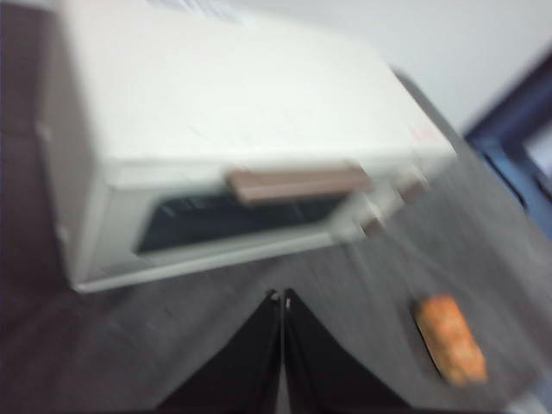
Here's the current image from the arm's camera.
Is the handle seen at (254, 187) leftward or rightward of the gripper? Left
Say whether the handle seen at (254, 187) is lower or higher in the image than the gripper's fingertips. Higher
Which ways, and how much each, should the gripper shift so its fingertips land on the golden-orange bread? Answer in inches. Right 8.2 inches; down 10.2 inches; forward 10.8 inches
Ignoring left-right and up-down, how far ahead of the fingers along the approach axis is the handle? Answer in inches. ~5.9 inches
